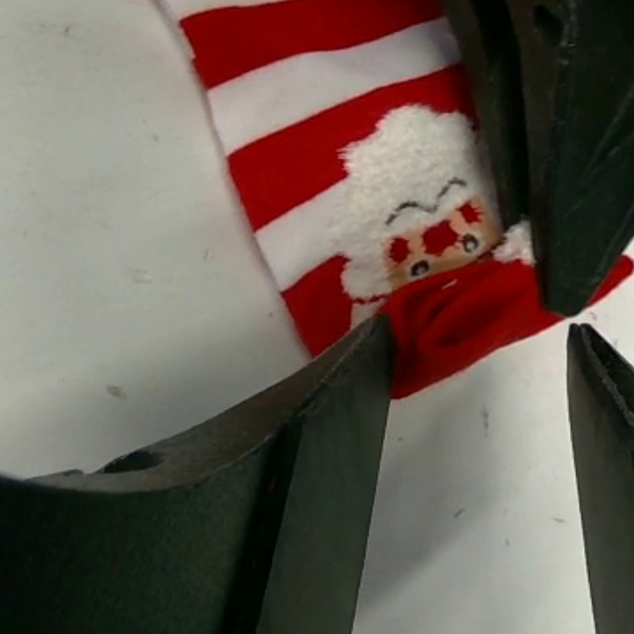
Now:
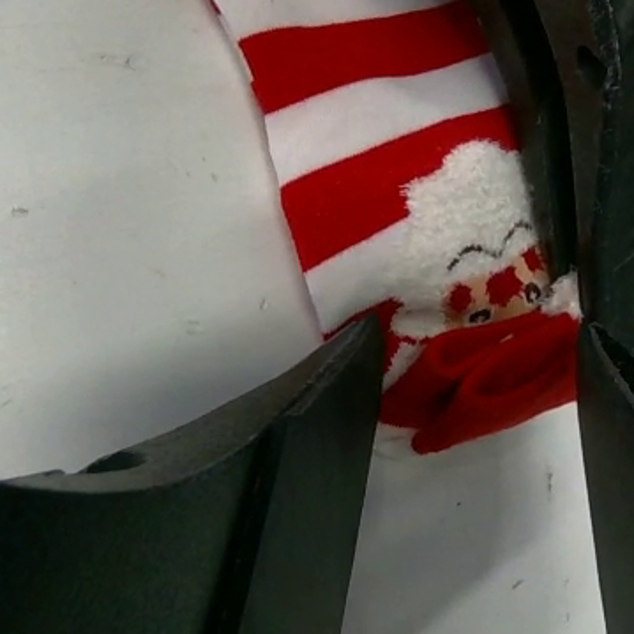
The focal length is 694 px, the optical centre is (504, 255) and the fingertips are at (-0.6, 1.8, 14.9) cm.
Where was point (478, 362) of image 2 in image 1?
[433, 315]
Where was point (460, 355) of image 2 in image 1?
[414, 310]
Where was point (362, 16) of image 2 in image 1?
out of view
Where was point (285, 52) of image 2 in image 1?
[224, 30]
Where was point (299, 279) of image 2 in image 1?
[249, 239]
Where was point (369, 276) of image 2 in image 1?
[315, 232]
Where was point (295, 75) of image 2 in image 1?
[235, 51]
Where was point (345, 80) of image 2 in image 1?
[282, 54]
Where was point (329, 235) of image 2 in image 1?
[275, 198]
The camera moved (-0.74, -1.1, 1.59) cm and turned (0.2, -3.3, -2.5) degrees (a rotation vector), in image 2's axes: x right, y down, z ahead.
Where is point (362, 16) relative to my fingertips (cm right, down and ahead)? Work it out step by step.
Match in image 1: out of view, so can't triangulate
Depth ≈ 16.1 cm
Right of the camera = (x − centre x) × depth / focal length = (362 − 504) × 16.1 / 694 = -3.3 cm
Down from the camera = (y − centre y) × depth / focal length = (16 − 255) × 16.1 / 694 = -5.5 cm
Offset = (right, down, depth) − fingertips = (-3.3, -5.5, 16.1) − (-0.6, 1.8, 14.9) = (-2.7, -7.3, 1.2) cm
Between the fingers? no
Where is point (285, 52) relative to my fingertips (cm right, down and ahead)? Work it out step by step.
Match in image 1: (224, 30)
Lens distortion: small
With the camera's turn undone = (224, 30) rotated by (-0.2, 3.3, 2.5) degrees = (279, 26)
Disparity in y = 26 − 52 = -26 px
Pixels from centre = 26 − 255 = -229 px
Depth = (focal length × move down − pixels from centre × move ahead) / disparity = (694 × (-1.1) − (-229) × 1.59) / (-26) = (-763.4 − (-364.11)) / (-26) = -399.29 / (-26) = 15.4 cm
Right of the camera = (x − centre x) × depth / focal length = (285 − 504) × 15.4 / 694 = -4.9 cm
Down from the camera = (y − centre y) × depth / focal length = (52 − 255) × 15.4 / 694 = -4.5 cm
Offset = (right, down, depth) − fingertips = (-4.9, -4.5, 15.4) − (-0.6, 1.8, 14.9) = (-4.3, -6.3, 0.5) cm
Between the fingers? no
